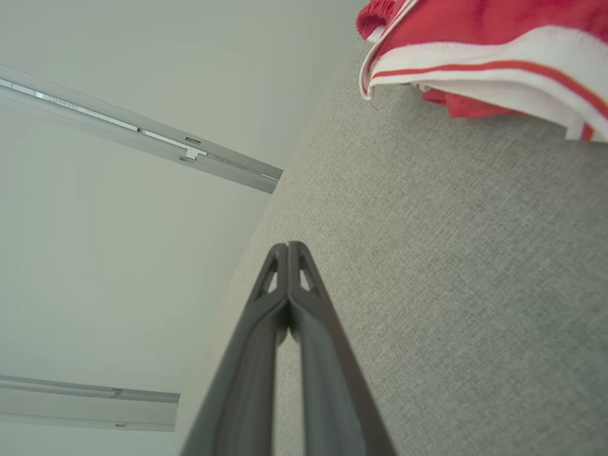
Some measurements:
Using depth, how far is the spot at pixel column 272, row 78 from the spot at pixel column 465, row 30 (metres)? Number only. 0.570
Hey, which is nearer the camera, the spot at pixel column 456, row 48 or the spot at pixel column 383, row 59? spot at pixel column 456, row 48
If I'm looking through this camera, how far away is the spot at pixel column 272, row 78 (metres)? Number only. 0.654
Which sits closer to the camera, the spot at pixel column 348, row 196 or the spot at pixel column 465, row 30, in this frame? spot at pixel column 465, row 30
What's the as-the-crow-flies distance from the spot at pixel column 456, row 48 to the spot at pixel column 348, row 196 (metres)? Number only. 0.137
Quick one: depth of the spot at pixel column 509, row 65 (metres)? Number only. 0.127
